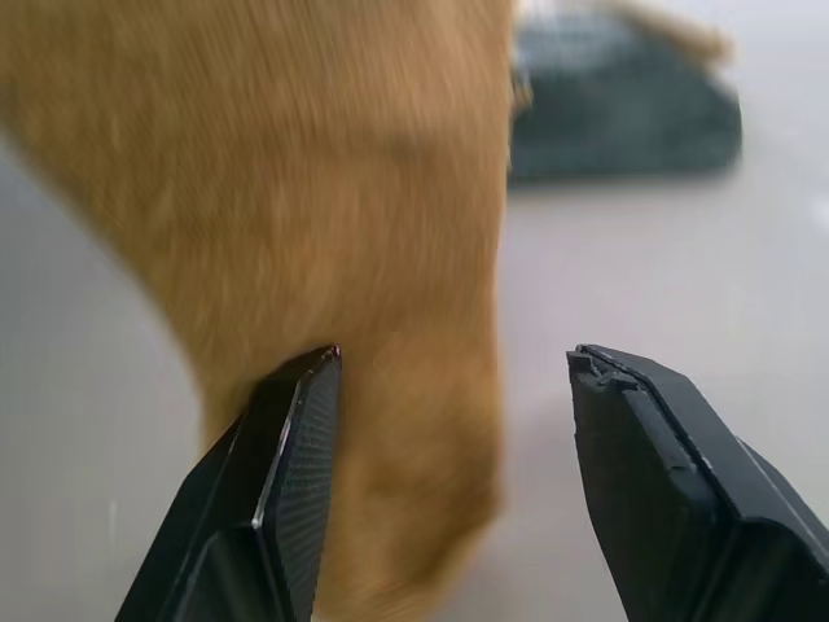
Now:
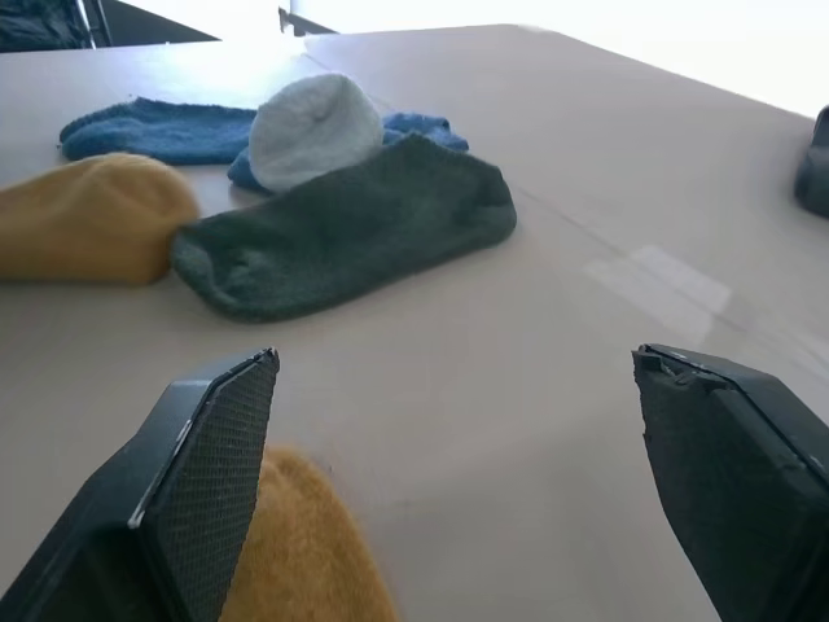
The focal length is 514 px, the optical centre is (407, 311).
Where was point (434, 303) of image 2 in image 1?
[649, 236]
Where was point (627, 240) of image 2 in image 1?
out of view
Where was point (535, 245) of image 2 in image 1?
[761, 187]
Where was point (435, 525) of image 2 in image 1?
hidden
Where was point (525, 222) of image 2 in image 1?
[747, 160]
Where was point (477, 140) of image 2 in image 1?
hidden
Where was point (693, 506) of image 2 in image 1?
on the gripper
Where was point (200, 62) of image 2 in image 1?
out of view
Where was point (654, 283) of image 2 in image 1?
out of view
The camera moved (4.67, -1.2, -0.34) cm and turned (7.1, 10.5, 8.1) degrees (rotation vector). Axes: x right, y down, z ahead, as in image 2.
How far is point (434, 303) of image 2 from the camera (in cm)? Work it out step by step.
Match in image 1: (649, 236)
Lens distortion: small
Without the rotation = (649, 236) rotated by (-7.1, -10.5, -8.1) degrees = (532, 278)
Shift in x = 532 - 434 = 98 px
Pixels from centre = 532 - 407 = 125 px
Depth = (focal length × move right - pixels from centre × move ahead) / shift = (514 × 4.67 - 125 × (-0.34)) / 98 = (2400.38 - (-42.5)) / 98 = 2442.88 / 98 = 24.9 cm
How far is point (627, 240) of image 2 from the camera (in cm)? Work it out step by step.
Match in image 1: out of view, so can't triangulate
Depth ≈ 30.2 cm
